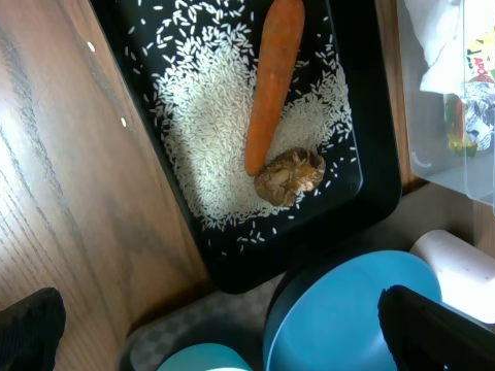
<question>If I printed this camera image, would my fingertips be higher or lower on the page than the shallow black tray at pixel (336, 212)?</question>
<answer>Lower</answer>
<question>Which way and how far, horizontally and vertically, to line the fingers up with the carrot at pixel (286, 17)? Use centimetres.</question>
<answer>Right by 4.4 cm; up by 7.6 cm</answer>
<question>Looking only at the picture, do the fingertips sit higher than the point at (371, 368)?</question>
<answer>Yes</answer>
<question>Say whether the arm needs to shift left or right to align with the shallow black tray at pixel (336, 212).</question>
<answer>Right</answer>
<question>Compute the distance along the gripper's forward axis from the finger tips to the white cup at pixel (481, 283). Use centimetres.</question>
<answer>About 17.2 cm</answer>
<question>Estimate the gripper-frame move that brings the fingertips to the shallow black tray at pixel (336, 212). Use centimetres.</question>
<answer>Right by 11.1 cm; down by 9.4 cm; forward by 21.2 cm</answer>
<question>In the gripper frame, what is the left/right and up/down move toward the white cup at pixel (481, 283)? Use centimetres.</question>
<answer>Right by 24.5 cm; down by 15.0 cm</answer>
